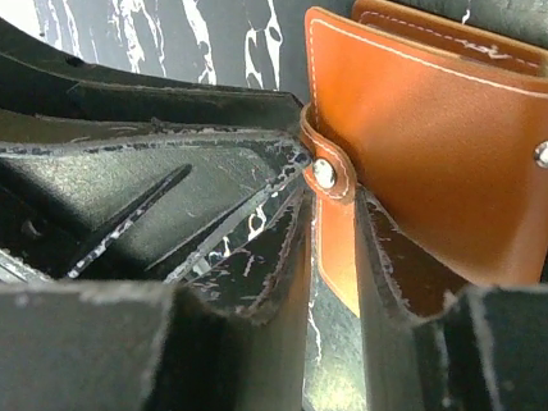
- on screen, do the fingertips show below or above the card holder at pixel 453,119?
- The fingertips appear below the card holder at pixel 453,119 in the picture.
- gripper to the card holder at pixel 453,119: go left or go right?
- Easy: right.
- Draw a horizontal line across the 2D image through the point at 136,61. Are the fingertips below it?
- Yes.
